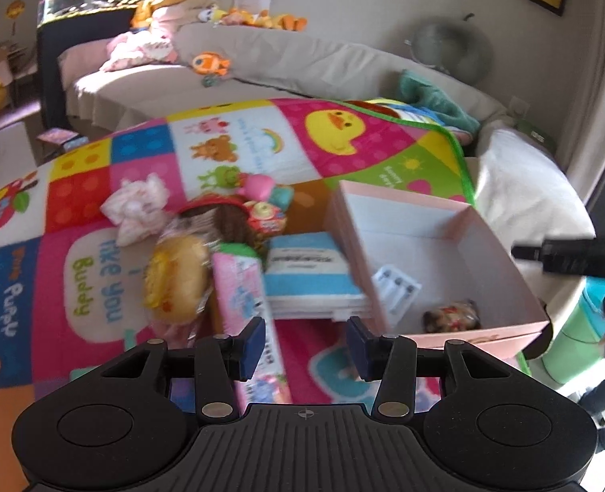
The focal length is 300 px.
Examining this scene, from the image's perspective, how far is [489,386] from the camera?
0.062 meters

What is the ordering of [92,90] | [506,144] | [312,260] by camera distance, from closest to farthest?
1. [312,260]
2. [506,144]
3. [92,90]

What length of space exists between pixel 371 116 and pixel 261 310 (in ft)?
1.540

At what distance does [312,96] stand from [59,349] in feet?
3.863

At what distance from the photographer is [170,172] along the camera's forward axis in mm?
367

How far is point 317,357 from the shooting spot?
233 mm

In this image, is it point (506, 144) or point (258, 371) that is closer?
point (258, 371)

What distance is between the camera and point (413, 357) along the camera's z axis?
0.267 ft

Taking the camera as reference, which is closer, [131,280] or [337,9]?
[131,280]

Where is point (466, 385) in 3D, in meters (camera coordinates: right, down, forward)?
(0.043, 0.037, 0.065)

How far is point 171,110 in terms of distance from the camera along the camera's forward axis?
864mm

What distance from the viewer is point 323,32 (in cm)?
115.5

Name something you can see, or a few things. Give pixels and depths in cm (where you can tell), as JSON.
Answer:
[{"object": "black bar", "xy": [563, 254]}, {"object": "blue-and-white pack", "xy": [312, 275], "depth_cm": 22.0}, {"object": "colourful play mat", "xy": [336, 155], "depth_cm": 47.9}, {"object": "beige sofa", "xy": [263, 54], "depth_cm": 115.0}, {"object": "green cloth", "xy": [431, 94], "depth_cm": 76.7}, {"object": "brown-haired doll", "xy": [232, 223], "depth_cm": 25.3}]

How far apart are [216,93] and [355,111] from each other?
754mm

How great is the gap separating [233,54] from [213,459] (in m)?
1.580

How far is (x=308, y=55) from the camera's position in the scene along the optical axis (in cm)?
104.3

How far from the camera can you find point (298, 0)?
1132 millimetres

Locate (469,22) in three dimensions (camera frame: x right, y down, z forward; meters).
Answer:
(0.647, -0.880, 0.784)
